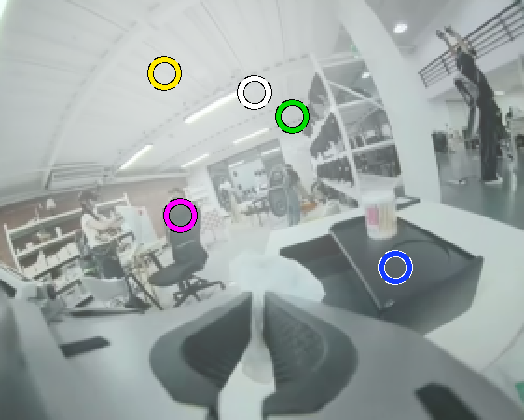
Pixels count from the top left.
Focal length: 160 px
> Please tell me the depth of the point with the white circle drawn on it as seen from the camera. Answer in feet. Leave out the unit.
10.9
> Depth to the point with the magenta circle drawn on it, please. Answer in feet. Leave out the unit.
6.0
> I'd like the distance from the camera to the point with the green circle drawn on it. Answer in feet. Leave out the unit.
15.8
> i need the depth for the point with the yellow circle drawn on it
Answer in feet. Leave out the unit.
5.8
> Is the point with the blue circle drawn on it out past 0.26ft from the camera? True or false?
True.
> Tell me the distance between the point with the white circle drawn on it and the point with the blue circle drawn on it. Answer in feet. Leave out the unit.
13.9
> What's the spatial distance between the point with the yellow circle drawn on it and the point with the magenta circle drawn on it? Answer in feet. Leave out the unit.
7.1
